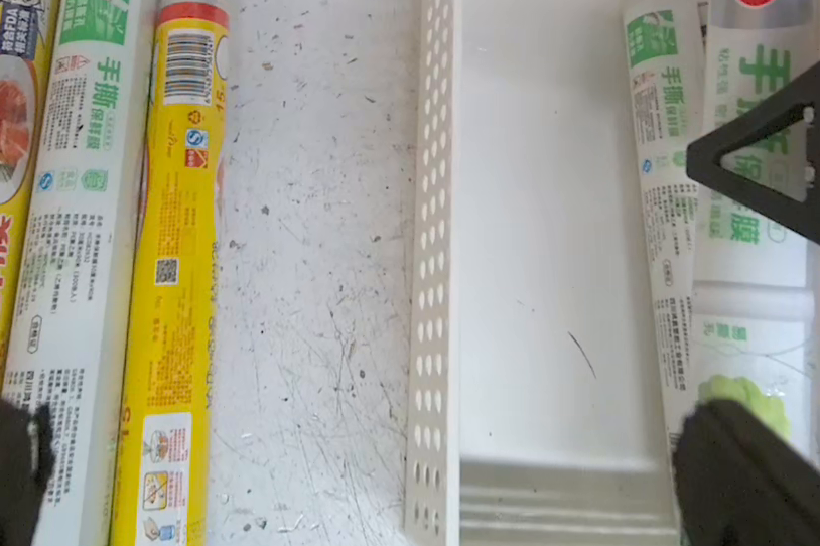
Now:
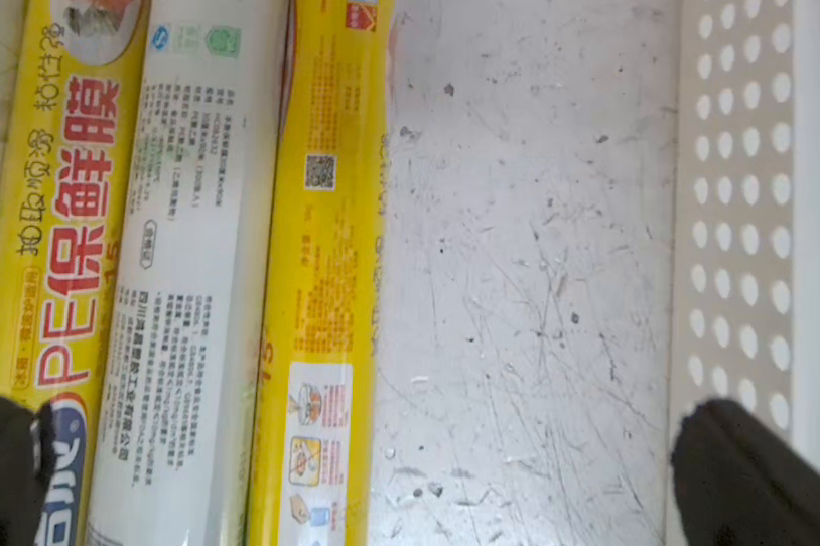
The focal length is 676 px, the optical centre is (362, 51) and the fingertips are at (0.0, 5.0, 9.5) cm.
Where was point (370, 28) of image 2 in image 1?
[203, 166]
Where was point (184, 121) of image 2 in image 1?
[65, 239]
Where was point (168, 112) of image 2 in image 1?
[52, 234]
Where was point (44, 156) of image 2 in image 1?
out of view
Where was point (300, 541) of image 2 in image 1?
out of view
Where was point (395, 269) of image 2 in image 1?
[225, 349]
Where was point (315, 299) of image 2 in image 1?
[163, 366]
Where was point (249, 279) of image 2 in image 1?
[112, 356]
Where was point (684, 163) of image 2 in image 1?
[415, 249]
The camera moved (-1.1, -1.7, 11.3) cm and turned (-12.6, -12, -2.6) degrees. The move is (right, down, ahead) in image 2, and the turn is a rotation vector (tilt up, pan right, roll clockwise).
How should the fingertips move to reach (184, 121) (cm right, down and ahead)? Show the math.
In image 1: (65, 239)
Lens distortion: small, but non-square pixels can throw off triangulation
Estimated depth ≈ 21.3 cm
Right of the camera = (x - centre x) · depth / focal length = (184 - 362) · 21.3 / 676 = -5.6 cm
Down from the camera = (y - centre y) · depth / focal length = (121 - 51) · 21.3 / 676 = 2.2 cm
Offset = (right, down, depth) - fingertips = (-5.6, 2.2, 21.3) - (0.0, 5.0, 9.5) = (-5.6, -2.8, 11.8) cm
Would the fingertips close on that exact spot? no
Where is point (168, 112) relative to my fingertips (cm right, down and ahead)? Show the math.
In image 1: (52, 234)
Lens distortion: small, but non-square pixels can throw off triangulation
Estimated depth ≈ 21.5 cm
Right of the camera = (x - centre x) · depth / focal length = (168 - 362) · 21.5 / 676 = -6.2 cm
Down from the camera = (y - centre y) · depth / focal length = (112 - 51) · 21.5 / 676 = 1.9 cm
Offset = (right, down, depth) - fingertips = (-6.2, 1.9, 21.5) - (0.0, 5.0, 9.5) = (-6.2, -3.1, 12.0) cm
Would the fingertips close on that exact spot? no
